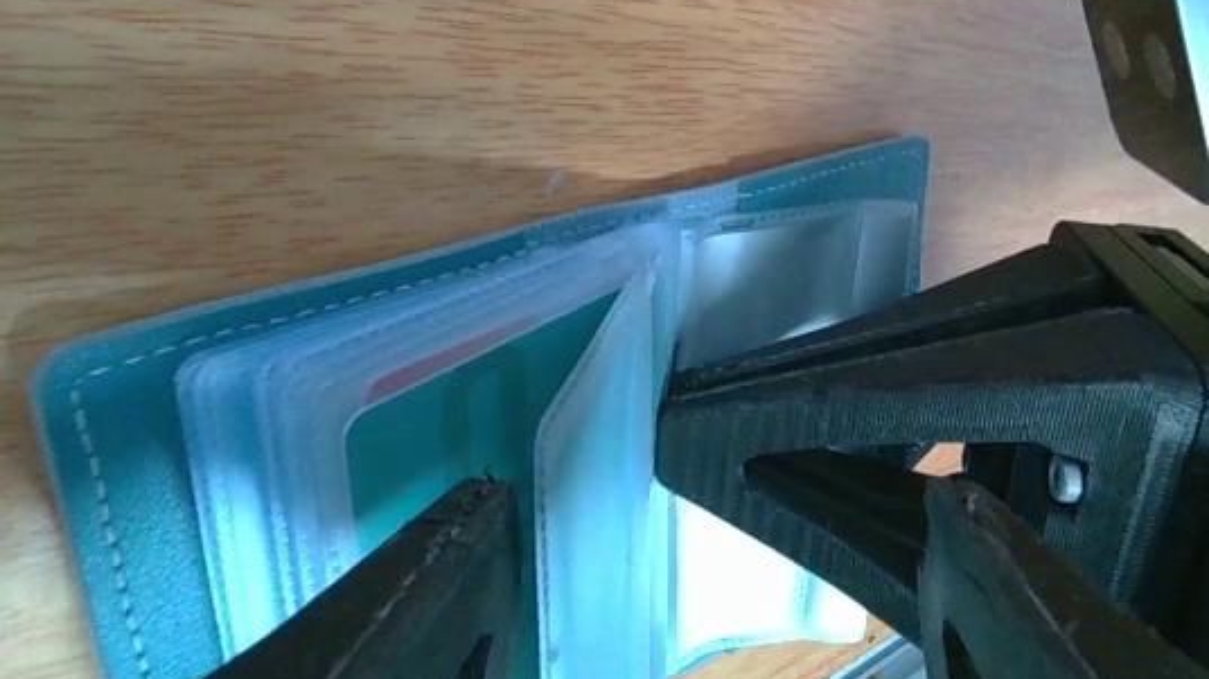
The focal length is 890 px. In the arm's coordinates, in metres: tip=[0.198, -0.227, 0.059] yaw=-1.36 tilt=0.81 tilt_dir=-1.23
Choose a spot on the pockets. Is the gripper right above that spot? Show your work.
Pockets: at (598, 506)
Spot straight below the gripper: (565, 425)
Offset right in the picture: about 0.005 m
Offset up in the picture: about -0.016 m
Picture right, in the arm's axes = (cos(yaw), sin(yaw)) = (cos(-1.36), sin(-1.36)) = (0.209, -0.978)
Picture up, in the arm's axes = (-sin(yaw), cos(yaw)) = (0.978, 0.209)
Move = offset right * picture right + offset up * picture up = 0.005 * (0.209, -0.978) + (-0.016) * (0.978, 0.209) = (-0.015, -0.008) m
Target = tip + move = (0.198, -0.227) + (-0.015, -0.008) = (0.183, -0.235) m
Distance to move = sqrt((-0.015)^2 + (-0.008)^2) = 0.017 m
Lined up (within 0.02 m)? 0.017 < 0.02, so yes
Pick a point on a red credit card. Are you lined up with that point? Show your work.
Red credit card: at (445, 359)
Spot straight below the gripper: (565, 425)
Offset right in the picture: about -0.010 m
Offset up in the picture: about 0.009 m
Picture right, in the arm's axes = (cos(yaw), sin(yaw)) = (cos(-1.36), sin(-1.36)) = (0.209, -0.978)
Picture up, in the arm's axes = (-sin(yaw), cos(yaw)) = (0.978, 0.209)
Move = offset right * picture right + offset up * picture up = -0.010 * (0.209, -0.978) + 0.009 * (0.978, 0.209) = (0.007, 0.012) m
Target = tip + move = (0.198, -0.227) + (0.007, 0.012) = (0.205, -0.215) m
Distance to move = sqrt(0.007^2 + 0.012^2) = 0.014 m
Lined up (within 0.02 m)? 0.014 < 0.02, so yes
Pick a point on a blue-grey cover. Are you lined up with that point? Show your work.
Blue-grey cover: at (136, 474)
Spot straight below the gripper: (565, 425)
Offset right in the picture: about -0.043 m
Offset up in the picture: about 0.003 m
Picture right, in the arm's axes = (cos(yaw), sin(yaw)) = (cos(-1.36), sin(-1.36)) = (0.209, -0.978)
Picture up, in the arm's axes = (-sin(yaw), cos(yaw)) = (0.978, 0.209)
Move = offset right * picture right + offset up * picture up = -0.043 * (0.209, -0.978) + 0.003 * (0.978, 0.209) = (-0.006, 0.043) m
Target = tip + move = (0.198, -0.227) + (-0.006, 0.043) = (0.192, -0.184) m
Distance to move = sqrt((-0.006)^2 + 0.043^2) = 0.043 m
Lined up (within 0.02 m)? 0.043 >= 0.02, so no
